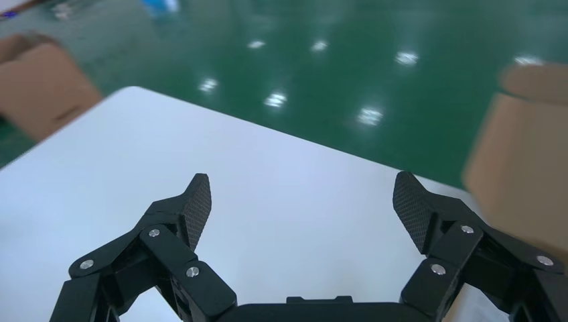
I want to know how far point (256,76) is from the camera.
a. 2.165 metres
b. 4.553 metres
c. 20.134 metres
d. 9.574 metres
a. 2.165 metres
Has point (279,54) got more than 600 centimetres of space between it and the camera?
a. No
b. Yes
a. No
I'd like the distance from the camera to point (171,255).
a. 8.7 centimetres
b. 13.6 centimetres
a. 8.7 centimetres
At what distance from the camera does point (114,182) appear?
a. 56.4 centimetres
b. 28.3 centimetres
a. 56.4 centimetres
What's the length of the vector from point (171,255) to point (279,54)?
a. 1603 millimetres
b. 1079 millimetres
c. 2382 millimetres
c. 2382 millimetres
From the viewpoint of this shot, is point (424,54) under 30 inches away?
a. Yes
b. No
b. No
